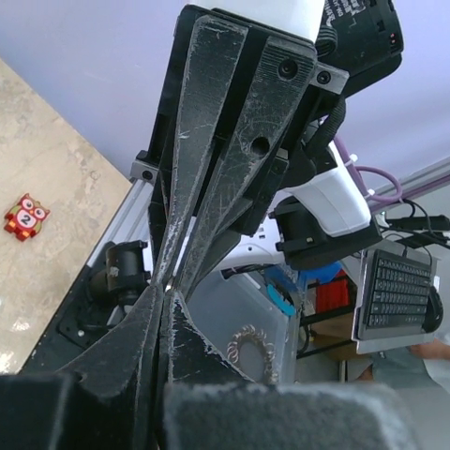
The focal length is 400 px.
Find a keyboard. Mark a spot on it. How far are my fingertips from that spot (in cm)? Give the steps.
Where the fingertips would meet: pixel (163, 294), depth: about 14.8 cm
Keyboard: pixel (401, 276), depth: about 72.6 cm
Ahead = object depth - fingertip depth = 72.6 - 14.8 = 57.8 cm
Right of the fingertips: about 40.0 cm
Down from the fingertips: about 6.2 cm
Straight-line distance = sqrt(ahead^2 + right^2 + down^2) = sqrt(57.8^2 + 40.0^2 + 6.2^2) = 70.6 cm
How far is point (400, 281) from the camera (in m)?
0.722
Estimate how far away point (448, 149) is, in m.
0.661
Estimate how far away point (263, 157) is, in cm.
17.0
